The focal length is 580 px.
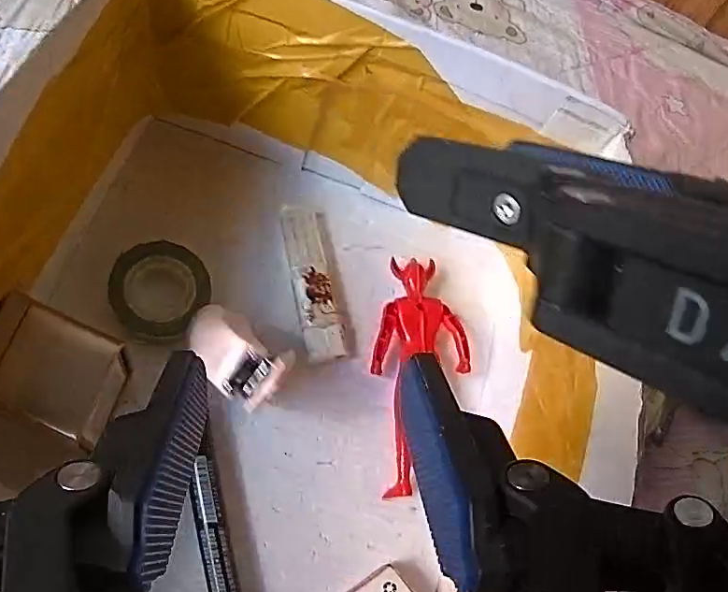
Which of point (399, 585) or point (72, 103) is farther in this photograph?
point (399, 585)

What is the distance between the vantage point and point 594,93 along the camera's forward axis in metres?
0.415

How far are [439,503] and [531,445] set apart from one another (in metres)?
0.147

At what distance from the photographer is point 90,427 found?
0.623ft

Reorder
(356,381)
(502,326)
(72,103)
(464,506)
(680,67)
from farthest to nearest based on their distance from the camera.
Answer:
(680,67), (502,326), (356,381), (72,103), (464,506)

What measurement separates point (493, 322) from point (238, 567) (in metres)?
0.176

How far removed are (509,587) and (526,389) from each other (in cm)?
18.6

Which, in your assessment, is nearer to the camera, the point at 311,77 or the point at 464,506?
the point at 464,506

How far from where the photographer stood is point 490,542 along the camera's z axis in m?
0.076

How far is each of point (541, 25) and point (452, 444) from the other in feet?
1.443

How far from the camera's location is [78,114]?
0.205m

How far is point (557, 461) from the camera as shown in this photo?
19.8 cm

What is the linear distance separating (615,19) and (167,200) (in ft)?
1.499

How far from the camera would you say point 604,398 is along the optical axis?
18.4cm

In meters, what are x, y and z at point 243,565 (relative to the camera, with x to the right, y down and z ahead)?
(-0.049, 0.118, 0.226)

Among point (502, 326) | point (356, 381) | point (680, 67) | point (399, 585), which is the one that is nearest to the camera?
point (399, 585)

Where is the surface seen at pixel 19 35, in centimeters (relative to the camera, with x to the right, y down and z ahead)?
(-22.0, -16.3, 29.1)

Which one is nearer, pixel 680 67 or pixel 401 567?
pixel 401 567

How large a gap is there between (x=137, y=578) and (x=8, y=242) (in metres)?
0.171

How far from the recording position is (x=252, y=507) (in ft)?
0.776

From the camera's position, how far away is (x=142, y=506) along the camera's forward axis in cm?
7.5

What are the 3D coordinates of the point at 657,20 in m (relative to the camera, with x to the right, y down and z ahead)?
(0.311, -0.268, 0.485)

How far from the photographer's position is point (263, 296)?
0.274 meters
